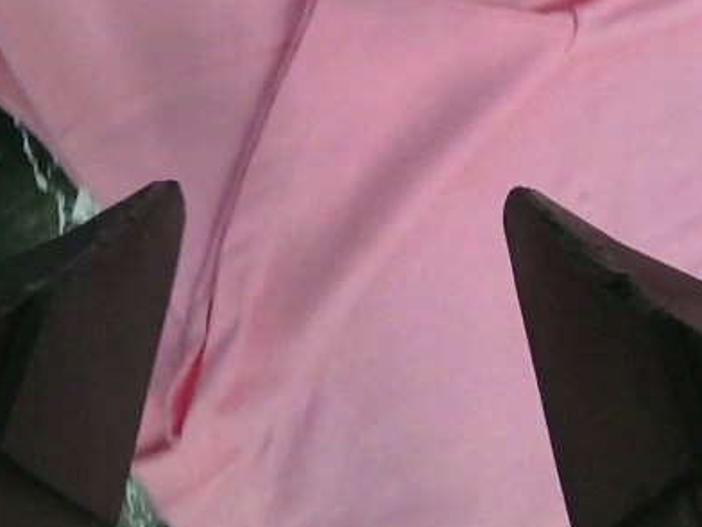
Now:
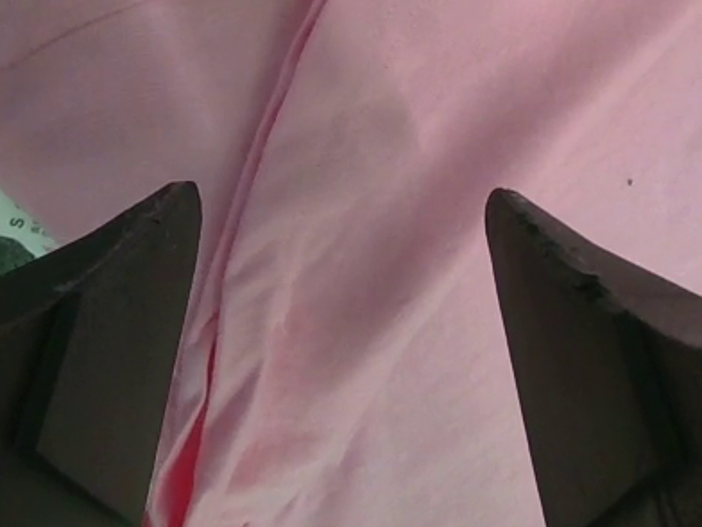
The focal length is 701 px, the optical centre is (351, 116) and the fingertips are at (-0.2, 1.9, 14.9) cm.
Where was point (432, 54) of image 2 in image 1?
[356, 110]
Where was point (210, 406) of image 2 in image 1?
[207, 344]
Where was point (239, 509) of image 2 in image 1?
[224, 428]
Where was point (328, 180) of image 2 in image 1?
[290, 191]
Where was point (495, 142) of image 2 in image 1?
[402, 168]
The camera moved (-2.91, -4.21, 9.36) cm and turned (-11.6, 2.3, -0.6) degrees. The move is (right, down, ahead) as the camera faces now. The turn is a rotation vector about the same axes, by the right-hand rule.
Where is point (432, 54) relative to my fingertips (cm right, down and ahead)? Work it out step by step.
Match in image 1: (356, 110)
Lens distortion: small
With the camera's turn undone = (356, 110) rotated by (11.6, -2.3, 0.6) degrees = (328, -34)
Parallax in x = 328 - 432 = -104 px
Pixels from centre = 328 - 351 = -23 px
Depth = (focal length × move right - pixels from centre × move ahead) / parallax = (701 × (-2.91) - (-23) × 9.36) / (-104) = (-2039.91 - (-215.28)) / (-104) = -1824.63 / (-104) = 17.5 cm
Right of the camera = (x - centre x) × depth / focal length = (432 - 351) × 17.5 / 701 = 2.0 cm
Down from the camera = (y - centre y) × depth / focal length = (54 - 116) × 17.5 / 701 = -1.5 cm
Offset = (right, down, depth) - fingertips = (2.0, -1.5, 17.5) - (-0.2, 1.9, 14.9) = (2.2, -3.4, 2.6) cm
Between the fingers? no
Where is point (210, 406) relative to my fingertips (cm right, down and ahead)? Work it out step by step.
Match in image 1: (207, 344)
Lens distortion: small
With the camera's turn undone = (207, 344) rotated by (11.6, -2.3, 0.6) degrees = (183, 195)
Parallax in y = 195 - 406 = -211 px
Pixels from centre = 195 - 116 = 79 px
Depth = (focal length × move down - pixels from centre × move ahead) / parallax = (701 × (-4.21) - 79 × 9.36) / (-211) = (-2951.21 - 739.44) / (-211) = -3690.65 / (-211) = 17.5 cm
Right of the camera = (x - centre x) × depth / focal length = (210 - 351) × 17.5 / 701 = -3.5 cm
Down from the camera = (y - centre y) × depth / focal length = (406 - 116) × 17.5 / 701 = 7.2 cm
Offset = (right, down, depth) - fingertips = (-3.5, 7.2, 17.5) - (-0.2, 1.9, 14.9) = (-3.3, 5.3, 2.6) cm
Between the fingers? no
